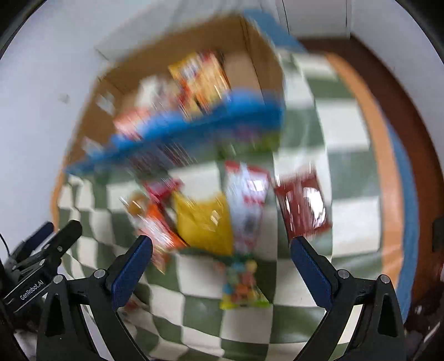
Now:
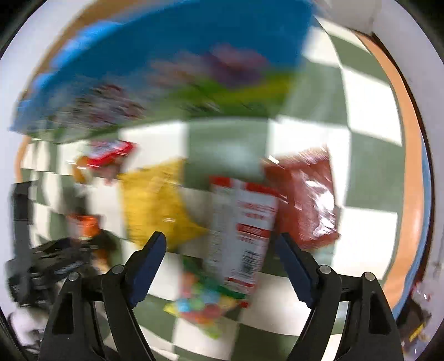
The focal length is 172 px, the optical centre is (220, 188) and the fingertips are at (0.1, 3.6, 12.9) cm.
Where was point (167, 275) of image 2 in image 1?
[215, 279]
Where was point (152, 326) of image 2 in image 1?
[203, 327]
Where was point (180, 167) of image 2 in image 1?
[218, 196]
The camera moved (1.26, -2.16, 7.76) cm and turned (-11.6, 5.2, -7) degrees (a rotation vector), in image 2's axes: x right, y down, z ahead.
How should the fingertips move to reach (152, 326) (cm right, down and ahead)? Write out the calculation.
Match in image 1: (203, 327)
Lens distortion: too large to triangulate
Depth: about 18.2 cm
Right of the camera: about -10.5 cm
Down from the camera: about 21.0 cm
Offset = (right, down, depth) - fingertips = (-10.5, 21.0, 18.2) - (0.1, 3.6, 12.9) = (-10.6, 17.4, 5.3) cm
Between the fingers? no
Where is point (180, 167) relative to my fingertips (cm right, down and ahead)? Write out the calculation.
Match in image 1: (218, 196)
Lens distortion: small
Without the rotation = (218, 196) rotated by (11.6, -5.2, 7) degrees = (203, 160)
Parallax in x = 203 - 180 = 23 px
Pixels from centre = 203 - 220 = -17 px
Depth = (focal length * move right - pixels from centre * move ahead) / parallax = (172 * 1.26 - (-17) * 7.76) / 23 = (216.72 - (-131.92)) / 23 = 348.64 / 23 = 15.2 cm
Right of the camera = (x - centre x) * depth / focal length = (180 - 220) * 15.2 / 172 = -3.5 cm
Down from the camera = (y - centre y) * depth / focal length = (167 - 188) * 15.2 / 172 = -1.9 cm
Offset = (right, down, depth) - fingertips = (-3.5, -1.9, 15.2) - (0.1, 3.6, 12.9) = (-3.6, -5.5, 2.3) cm
Between the fingers? no
